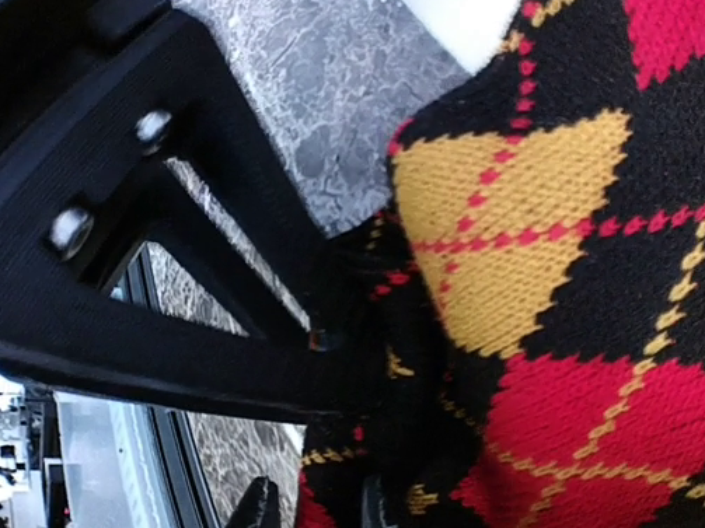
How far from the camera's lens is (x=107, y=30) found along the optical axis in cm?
5.9

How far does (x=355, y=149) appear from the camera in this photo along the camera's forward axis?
120 mm

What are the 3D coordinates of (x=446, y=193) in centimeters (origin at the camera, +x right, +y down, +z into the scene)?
(1.5, -1.1, 7.3)

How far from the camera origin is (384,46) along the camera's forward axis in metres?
0.115

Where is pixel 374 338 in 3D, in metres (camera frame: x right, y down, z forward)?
(0.004, 0.014, 0.090)

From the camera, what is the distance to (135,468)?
242 mm

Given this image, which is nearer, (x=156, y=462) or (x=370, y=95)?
(x=370, y=95)

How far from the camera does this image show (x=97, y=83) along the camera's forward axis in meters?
0.058

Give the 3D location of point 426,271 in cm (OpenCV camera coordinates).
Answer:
(1.2, 0.1, 7.9)

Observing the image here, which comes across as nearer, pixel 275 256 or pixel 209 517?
pixel 275 256

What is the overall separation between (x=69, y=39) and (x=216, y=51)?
0.025 metres

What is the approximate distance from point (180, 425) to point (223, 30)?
7.43 inches

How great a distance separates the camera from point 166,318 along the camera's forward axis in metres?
0.062

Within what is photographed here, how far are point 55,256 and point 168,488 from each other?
0.650ft

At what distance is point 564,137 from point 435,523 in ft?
0.224

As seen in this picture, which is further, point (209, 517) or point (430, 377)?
point (209, 517)

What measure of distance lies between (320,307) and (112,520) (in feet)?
1.076

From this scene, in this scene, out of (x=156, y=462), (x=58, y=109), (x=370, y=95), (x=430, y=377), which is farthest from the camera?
(x=156, y=462)

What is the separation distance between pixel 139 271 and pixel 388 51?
0.722 feet

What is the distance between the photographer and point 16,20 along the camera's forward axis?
44mm

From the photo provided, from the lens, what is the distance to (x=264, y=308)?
106 millimetres

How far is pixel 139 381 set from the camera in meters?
0.060

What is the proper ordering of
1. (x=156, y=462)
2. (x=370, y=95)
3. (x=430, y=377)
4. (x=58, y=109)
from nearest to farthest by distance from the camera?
(x=58, y=109) < (x=430, y=377) < (x=370, y=95) < (x=156, y=462)
